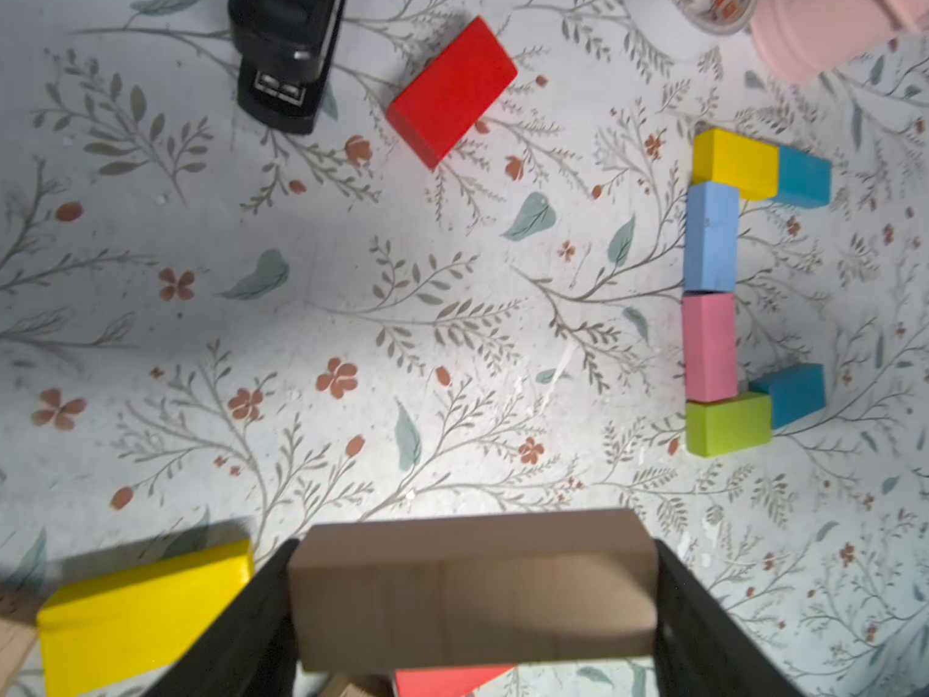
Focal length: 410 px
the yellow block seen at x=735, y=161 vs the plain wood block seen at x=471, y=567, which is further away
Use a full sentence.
Depth comparison of the yellow block seen at x=735, y=161 and the plain wood block seen at x=471, y=567: the farther is the yellow block.
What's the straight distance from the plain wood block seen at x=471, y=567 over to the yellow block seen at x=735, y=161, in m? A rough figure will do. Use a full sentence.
The direct distance between the plain wood block seen at x=471, y=567 and the yellow block seen at x=735, y=161 works out to 0.27 m.
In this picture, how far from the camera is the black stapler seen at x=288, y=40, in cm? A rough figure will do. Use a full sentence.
From the viewpoint of this photo, the black stapler seen at x=288, y=40 is 13 cm away.
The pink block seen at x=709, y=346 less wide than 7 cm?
Yes.
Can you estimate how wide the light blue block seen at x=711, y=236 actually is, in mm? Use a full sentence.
In reality, the light blue block seen at x=711, y=236 is 32 mm wide.
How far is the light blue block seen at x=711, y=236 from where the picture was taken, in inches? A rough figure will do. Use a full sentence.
Looking through the camera, the light blue block seen at x=711, y=236 is about 10 in away.
